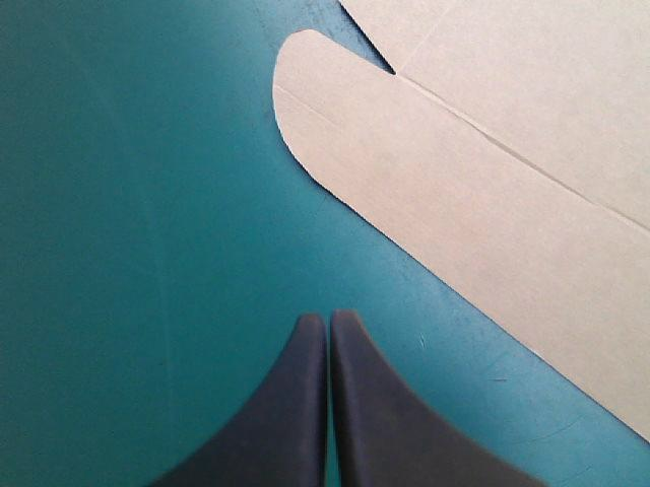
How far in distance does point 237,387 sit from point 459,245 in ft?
0.607

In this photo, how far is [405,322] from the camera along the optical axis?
340mm

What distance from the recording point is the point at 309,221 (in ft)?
1.235

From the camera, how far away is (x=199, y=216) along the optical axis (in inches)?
15.76

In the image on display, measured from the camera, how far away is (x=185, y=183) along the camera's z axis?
41.1 centimetres

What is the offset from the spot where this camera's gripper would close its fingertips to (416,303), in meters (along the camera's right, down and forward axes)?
(0.063, 0.027, 0.221)

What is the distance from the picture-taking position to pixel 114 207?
42.2cm

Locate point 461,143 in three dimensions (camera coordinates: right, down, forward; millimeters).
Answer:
(101, -54, 361)

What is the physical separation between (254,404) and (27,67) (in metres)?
0.522

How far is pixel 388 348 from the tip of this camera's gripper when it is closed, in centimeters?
22.9

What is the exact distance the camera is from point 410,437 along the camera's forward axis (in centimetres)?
6.8

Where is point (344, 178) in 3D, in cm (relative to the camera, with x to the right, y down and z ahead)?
(1.8, -3.1, 37.8)

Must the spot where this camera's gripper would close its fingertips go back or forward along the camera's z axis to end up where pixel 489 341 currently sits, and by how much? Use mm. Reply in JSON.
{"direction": "forward", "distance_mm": 204}

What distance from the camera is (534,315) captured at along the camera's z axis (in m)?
0.320

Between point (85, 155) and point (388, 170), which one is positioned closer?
point (388, 170)

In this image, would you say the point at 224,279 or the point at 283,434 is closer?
the point at 283,434

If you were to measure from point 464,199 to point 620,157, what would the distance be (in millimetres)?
100

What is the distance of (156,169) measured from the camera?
421 mm

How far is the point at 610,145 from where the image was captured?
0.334 metres

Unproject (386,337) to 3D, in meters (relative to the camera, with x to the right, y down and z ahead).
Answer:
(0.044, 0.081, 0.340)

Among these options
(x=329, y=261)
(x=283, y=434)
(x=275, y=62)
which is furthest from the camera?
(x=275, y=62)

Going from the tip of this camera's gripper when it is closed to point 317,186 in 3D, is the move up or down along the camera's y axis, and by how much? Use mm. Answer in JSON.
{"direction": "up", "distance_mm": 56}

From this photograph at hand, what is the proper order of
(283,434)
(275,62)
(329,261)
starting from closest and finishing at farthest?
(283,434) < (329,261) < (275,62)

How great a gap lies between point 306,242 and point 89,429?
8.36 inches

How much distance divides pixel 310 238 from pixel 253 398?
292 mm

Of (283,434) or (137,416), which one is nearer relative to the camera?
(283,434)

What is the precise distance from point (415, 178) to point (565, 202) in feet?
0.323
